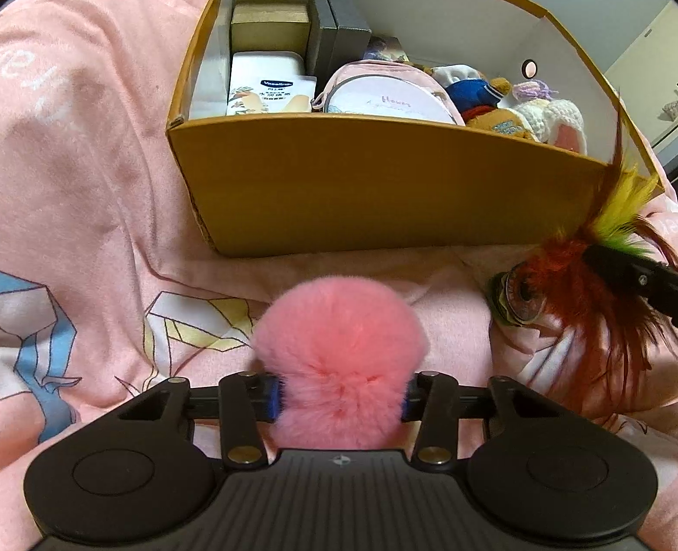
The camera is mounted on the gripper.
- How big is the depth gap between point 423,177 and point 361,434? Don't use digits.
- three centimetres
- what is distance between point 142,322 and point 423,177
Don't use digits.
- fourteen centimetres
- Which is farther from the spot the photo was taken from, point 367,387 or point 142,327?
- point 142,327
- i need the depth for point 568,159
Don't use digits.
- eleven centimetres
